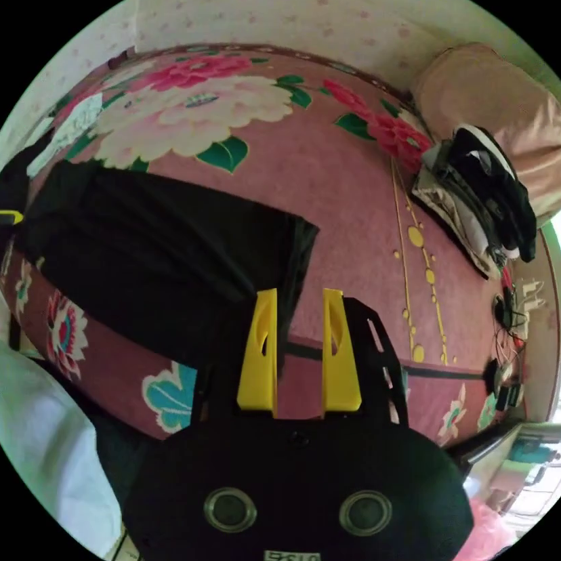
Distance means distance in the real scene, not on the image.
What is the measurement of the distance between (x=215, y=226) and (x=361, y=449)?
0.983 ft

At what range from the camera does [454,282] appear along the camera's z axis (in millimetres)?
345

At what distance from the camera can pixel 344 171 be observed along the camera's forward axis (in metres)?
0.372

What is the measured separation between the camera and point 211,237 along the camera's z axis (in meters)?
0.272

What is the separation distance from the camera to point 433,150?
0.327m

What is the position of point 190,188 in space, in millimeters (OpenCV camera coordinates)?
(-156, -160, 292)

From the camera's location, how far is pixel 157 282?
9.61 inches

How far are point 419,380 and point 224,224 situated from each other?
1.447 ft

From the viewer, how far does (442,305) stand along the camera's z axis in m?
0.318

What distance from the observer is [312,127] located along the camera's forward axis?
0.411m

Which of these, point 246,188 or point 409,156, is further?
point 409,156

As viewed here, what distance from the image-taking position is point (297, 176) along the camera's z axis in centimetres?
34.0

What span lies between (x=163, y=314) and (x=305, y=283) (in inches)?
8.23

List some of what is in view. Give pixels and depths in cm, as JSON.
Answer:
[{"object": "t-shirt", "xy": [159, 248], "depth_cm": 25.5}]

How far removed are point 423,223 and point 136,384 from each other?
652 millimetres

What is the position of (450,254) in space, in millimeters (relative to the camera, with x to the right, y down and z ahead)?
(434, -77, 367)

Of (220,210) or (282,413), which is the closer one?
(282,413)

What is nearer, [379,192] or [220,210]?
[220,210]
